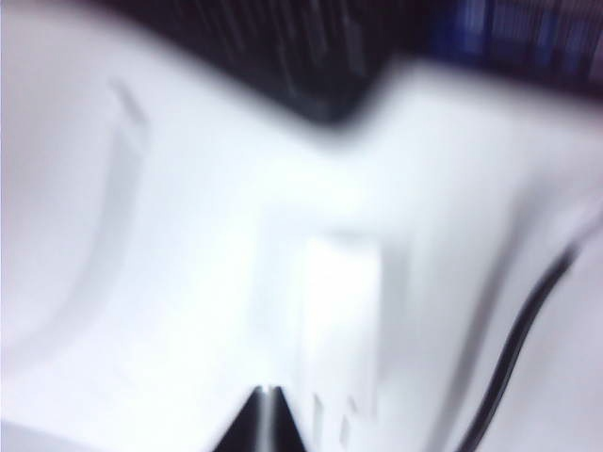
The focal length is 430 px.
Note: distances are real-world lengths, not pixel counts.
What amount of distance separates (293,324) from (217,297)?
0.04m

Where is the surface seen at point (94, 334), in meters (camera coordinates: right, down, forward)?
(-0.106, 0.055, 0.214)

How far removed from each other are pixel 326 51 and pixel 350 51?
10 millimetres

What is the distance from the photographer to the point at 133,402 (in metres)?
0.21

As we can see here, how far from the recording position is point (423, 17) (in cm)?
22.0

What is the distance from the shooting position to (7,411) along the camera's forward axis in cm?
21.2

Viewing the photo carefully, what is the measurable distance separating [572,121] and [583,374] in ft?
0.40

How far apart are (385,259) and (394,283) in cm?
1.2

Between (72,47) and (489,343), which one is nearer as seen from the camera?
(489,343)

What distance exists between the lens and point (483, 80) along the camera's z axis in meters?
0.22

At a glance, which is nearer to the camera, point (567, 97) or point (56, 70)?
point (567, 97)

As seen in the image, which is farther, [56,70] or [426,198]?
[56,70]

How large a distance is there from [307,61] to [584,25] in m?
0.14

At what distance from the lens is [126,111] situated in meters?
0.23

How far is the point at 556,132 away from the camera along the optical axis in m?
0.21

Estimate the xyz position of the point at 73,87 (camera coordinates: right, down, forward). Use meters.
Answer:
(-0.129, -0.076, 0.238)

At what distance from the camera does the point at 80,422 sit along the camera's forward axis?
8.22 inches

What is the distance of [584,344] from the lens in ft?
0.65

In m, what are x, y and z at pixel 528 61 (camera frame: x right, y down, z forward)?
(0.110, -0.081, 0.214)

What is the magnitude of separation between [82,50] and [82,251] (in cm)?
11.4

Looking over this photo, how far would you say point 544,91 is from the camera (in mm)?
218
